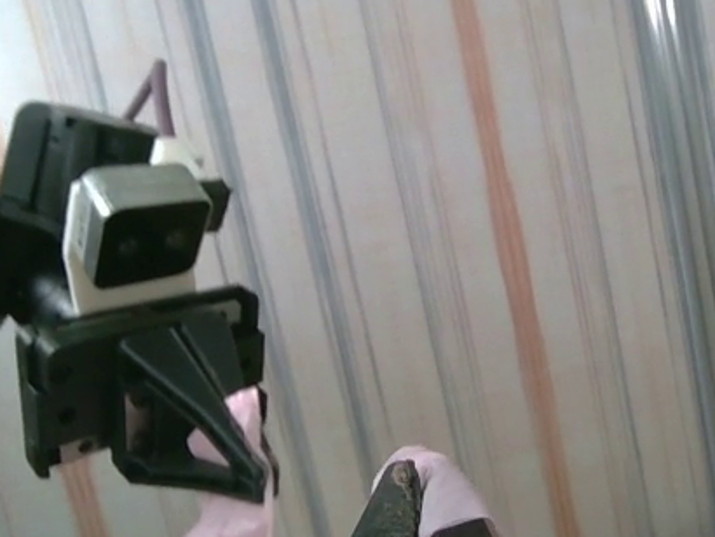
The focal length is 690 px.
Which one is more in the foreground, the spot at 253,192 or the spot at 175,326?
The spot at 175,326 is closer.
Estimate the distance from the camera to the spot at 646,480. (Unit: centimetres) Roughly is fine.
87 centimetres from the camera.
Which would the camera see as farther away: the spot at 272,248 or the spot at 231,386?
the spot at 272,248
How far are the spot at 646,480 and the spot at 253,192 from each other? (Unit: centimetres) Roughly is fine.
Straight line: 62 centimetres.
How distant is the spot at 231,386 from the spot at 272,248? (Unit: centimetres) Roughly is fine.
My estimate is 50 centimetres.
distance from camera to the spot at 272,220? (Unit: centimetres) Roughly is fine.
Roughly 76 centimetres.
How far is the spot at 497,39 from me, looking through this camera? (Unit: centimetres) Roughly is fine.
The camera is 79 centimetres from the spot at 497,39.
